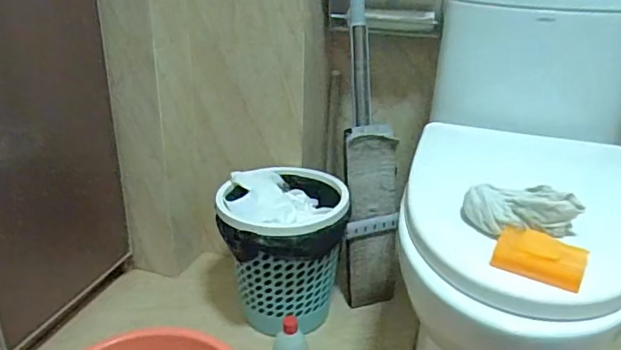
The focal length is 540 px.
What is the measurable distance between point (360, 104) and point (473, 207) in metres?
0.44

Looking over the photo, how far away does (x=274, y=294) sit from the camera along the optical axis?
105.1 cm

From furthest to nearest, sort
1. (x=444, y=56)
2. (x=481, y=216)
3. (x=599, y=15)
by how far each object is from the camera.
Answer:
(x=444, y=56) > (x=599, y=15) > (x=481, y=216)

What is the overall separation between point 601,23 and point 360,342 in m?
0.73

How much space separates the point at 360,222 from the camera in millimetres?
1129

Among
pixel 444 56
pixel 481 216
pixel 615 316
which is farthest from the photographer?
pixel 444 56

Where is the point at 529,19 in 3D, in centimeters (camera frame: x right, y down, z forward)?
(38.4, -27.3, 94.0)

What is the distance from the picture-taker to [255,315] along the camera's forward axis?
108.5 cm

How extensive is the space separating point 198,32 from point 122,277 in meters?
0.59

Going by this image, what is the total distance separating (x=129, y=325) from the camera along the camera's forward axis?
1119mm

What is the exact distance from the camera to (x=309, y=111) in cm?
116.8

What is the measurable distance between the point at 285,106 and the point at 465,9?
40.6cm

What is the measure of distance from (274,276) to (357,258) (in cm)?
20.4

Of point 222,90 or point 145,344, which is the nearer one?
point 145,344

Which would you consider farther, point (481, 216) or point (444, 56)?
point (444, 56)

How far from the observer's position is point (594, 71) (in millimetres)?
940

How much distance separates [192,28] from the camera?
108.4 cm

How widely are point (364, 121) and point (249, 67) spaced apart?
0.27 metres

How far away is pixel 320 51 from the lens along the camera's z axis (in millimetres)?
1168

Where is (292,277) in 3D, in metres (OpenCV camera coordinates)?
(-0.034, 0.194, 1.016)

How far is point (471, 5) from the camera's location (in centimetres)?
96.0

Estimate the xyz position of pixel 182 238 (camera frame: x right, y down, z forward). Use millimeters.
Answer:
(-285, 141, 1188)

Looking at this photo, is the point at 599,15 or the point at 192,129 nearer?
the point at 599,15
